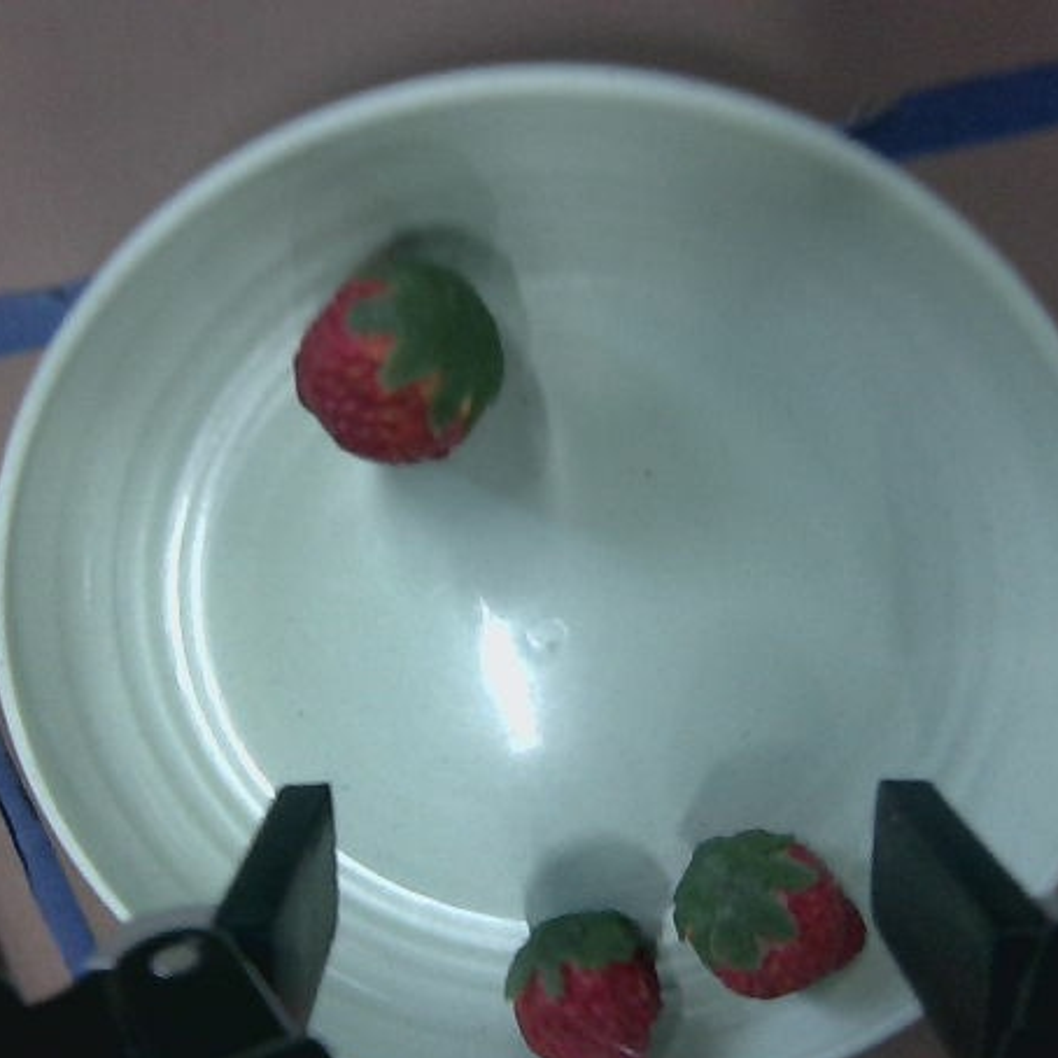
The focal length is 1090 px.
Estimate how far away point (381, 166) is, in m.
0.164
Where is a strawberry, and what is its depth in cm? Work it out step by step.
Pixel: (583, 979)
Endpoints: (509, 977), (656, 1015)
Span in pixels = √((656 - 509)² + (1015 - 977)²) = 152 px
Physical span ≈ 3.0 cm
Depth = focal length × physical span / span in pixels = 1090 × 3.0 / 152 = 21.5 cm
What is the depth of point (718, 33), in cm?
16.9
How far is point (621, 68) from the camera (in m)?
0.172
